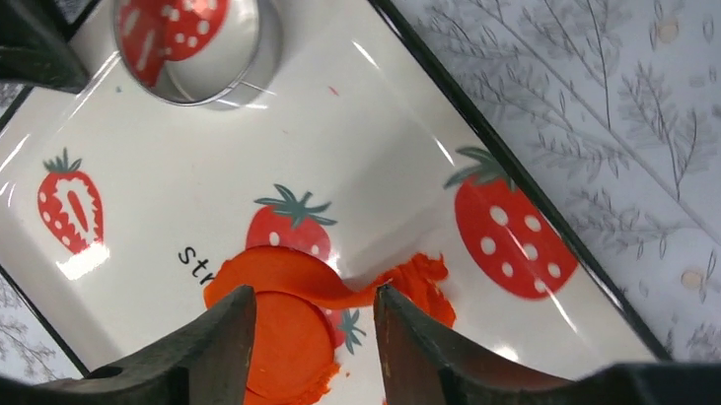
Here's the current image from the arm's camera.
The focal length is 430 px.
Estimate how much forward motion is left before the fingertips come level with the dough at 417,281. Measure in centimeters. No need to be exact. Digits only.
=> 4
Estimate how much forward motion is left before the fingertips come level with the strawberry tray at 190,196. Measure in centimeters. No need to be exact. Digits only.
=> 9
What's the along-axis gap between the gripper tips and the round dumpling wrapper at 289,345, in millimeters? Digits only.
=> 25
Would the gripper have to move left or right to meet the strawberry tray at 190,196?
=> left
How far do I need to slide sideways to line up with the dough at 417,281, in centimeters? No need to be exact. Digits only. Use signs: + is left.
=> -5
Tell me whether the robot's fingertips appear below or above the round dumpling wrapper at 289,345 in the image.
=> above
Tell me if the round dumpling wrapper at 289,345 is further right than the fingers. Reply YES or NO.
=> NO
